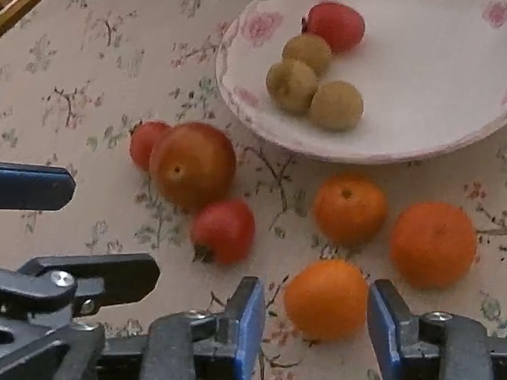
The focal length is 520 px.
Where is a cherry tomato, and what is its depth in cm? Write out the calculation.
Pixel: (223, 233)
Edges: (217, 201), (228, 265)
Apparent size = sqrt((228 - 217)^2 + (265 - 201)^2) = 65 px
True size ≈ 2.9 cm
Distance = focal length * true size / apparent size = 520 * 2.9 / 65 = 23.2 cm
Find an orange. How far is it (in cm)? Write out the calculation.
Pixel: (434, 242)
Edges: (390, 245), (476, 245)
Apparent size = 476 - 390 = 86 px
True size ≈ 3.6 cm
Distance = focal length * true size / apparent size = 520 * 3.6 / 86 = 21.8 cm
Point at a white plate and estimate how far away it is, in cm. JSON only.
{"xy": [449, 58], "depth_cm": 29.3}
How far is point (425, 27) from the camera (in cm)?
31.3
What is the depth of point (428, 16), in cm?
31.7
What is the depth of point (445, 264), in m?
0.199
